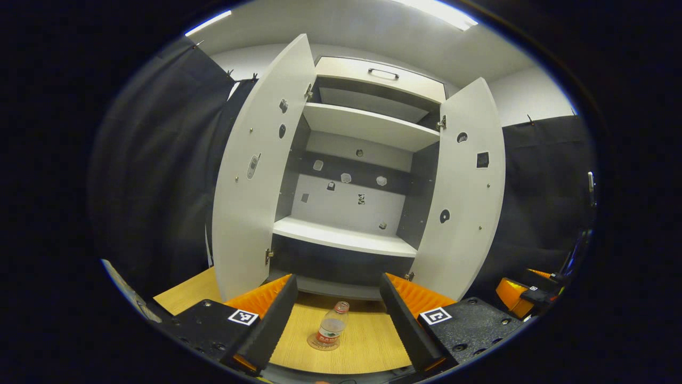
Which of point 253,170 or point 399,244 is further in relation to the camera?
point 399,244

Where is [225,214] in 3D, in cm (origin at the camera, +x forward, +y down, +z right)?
(23.2, 3.7, -18.9)

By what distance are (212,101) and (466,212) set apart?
1.397m

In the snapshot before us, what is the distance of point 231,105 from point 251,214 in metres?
1.102

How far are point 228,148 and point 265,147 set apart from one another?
117 mm

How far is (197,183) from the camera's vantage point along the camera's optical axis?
73.0cm

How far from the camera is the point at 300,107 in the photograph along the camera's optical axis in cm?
45.4

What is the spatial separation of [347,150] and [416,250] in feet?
1.829

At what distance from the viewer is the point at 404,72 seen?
1.584ft

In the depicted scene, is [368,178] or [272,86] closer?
[272,86]

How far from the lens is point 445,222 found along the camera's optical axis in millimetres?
388

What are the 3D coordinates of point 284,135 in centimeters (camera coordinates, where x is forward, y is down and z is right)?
(40.8, -17.8, -14.7)

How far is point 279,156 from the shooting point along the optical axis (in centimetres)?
42.1

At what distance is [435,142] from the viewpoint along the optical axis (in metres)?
0.545

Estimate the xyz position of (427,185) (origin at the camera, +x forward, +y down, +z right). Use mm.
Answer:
(563, -36, 316)

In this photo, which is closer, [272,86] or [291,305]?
[291,305]

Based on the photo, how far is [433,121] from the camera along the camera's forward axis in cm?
54.4

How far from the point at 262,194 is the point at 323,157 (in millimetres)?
440

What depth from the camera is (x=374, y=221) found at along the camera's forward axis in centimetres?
76.2

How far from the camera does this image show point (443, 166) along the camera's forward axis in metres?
0.451

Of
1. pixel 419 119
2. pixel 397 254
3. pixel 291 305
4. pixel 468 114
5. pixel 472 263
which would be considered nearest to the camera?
pixel 291 305

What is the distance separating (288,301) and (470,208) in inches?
15.46

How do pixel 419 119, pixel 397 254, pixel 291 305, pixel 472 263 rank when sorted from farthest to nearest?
pixel 419 119 → pixel 397 254 → pixel 472 263 → pixel 291 305
